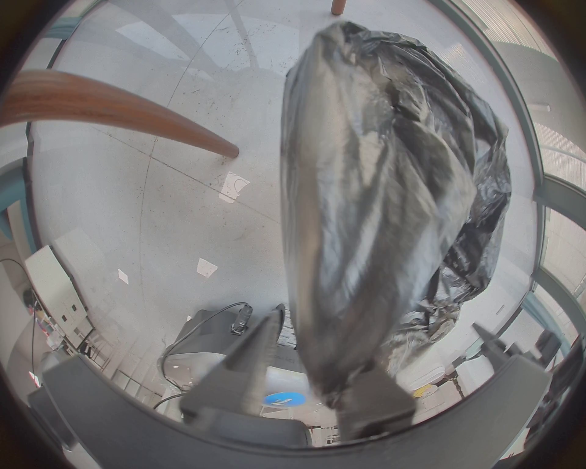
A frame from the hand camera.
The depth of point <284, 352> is 31.0 cm.
